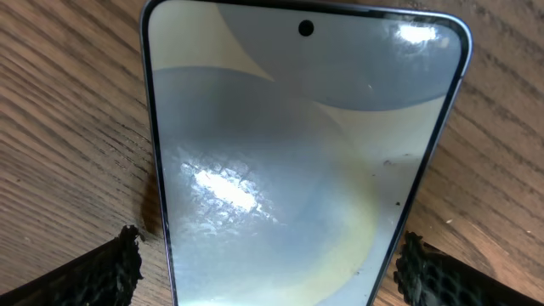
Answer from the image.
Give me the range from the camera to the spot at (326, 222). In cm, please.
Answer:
8.6
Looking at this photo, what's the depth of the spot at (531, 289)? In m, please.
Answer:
0.109
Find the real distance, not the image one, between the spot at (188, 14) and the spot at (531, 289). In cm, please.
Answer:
15.6
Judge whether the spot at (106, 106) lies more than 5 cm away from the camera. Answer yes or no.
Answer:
Yes
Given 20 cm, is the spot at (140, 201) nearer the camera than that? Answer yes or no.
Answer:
Yes
